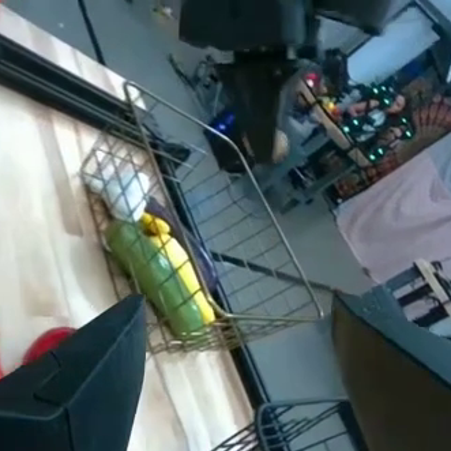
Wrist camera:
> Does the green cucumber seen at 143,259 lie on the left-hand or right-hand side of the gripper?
left
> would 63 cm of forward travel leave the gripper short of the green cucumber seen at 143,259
no
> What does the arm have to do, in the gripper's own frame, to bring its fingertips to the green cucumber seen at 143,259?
7.8 cm left; 12.5 cm down; 33.3 cm forward
